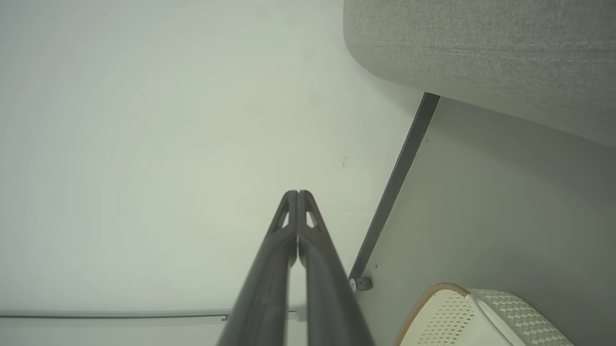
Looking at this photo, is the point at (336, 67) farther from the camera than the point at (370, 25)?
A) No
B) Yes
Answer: B)
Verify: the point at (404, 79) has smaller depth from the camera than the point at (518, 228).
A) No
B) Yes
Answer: B)
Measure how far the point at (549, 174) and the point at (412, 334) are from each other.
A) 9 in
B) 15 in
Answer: B)
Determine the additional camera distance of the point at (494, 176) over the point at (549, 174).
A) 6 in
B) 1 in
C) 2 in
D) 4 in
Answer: D)
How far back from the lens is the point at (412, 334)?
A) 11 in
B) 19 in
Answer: B)
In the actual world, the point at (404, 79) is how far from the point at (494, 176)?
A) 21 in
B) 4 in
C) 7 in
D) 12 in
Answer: D)
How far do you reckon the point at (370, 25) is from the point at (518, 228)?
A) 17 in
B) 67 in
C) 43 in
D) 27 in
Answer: A)
